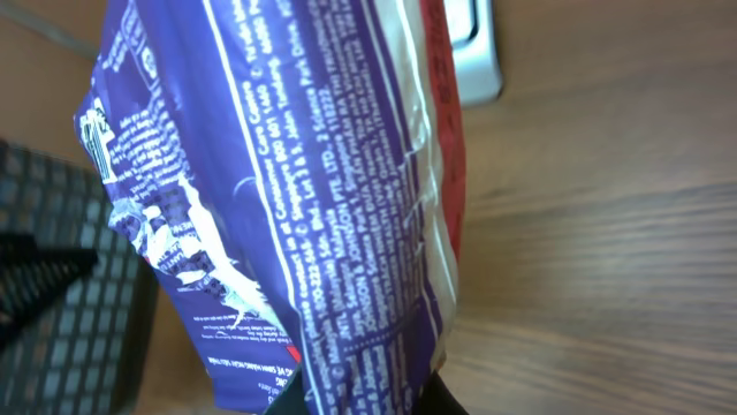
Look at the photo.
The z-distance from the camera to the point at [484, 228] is 34.9cm.
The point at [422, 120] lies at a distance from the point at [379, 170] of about 1.4cm.
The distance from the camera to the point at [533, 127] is 34.8cm.
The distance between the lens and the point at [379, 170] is 6.1cm.
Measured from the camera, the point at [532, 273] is 31.9cm away.
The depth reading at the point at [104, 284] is 50.9cm.
